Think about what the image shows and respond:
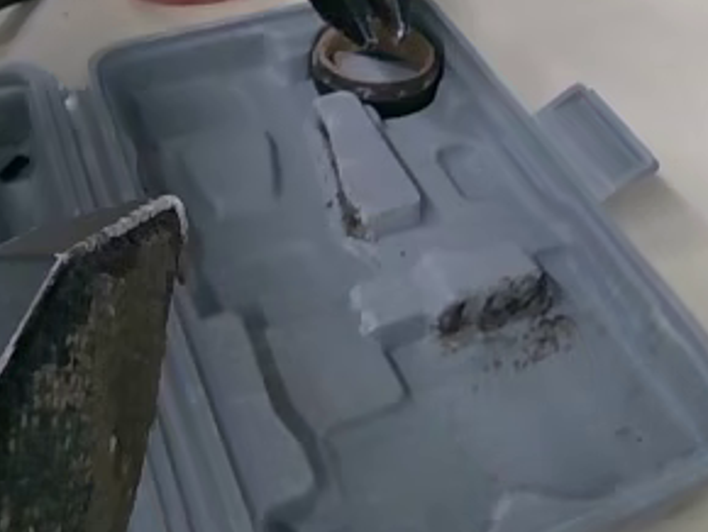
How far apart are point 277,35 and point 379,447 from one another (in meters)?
0.149

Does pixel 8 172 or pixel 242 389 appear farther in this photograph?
pixel 8 172

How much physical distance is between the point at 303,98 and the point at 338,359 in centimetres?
10.0

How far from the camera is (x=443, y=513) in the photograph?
0.694 ft

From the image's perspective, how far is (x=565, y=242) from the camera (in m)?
0.257

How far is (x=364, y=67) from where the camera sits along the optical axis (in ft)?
0.980

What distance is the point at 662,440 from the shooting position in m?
0.223

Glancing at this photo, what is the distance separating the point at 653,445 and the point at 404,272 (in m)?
0.075

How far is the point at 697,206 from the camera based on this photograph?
276mm

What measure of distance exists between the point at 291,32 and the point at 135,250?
0.765 ft

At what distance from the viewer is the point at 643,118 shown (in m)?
0.303

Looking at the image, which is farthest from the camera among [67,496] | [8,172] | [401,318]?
[8,172]

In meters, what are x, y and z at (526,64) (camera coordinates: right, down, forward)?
(0.060, -0.071, 0.321)

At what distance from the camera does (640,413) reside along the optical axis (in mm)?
228

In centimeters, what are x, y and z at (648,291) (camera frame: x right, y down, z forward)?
(7.5, 0.6, 24.0)

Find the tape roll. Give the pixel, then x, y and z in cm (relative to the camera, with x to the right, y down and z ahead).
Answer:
(374, 67), at (0.6, -6.4, 29.8)

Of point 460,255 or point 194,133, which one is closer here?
point 460,255

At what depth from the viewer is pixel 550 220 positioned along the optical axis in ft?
0.859
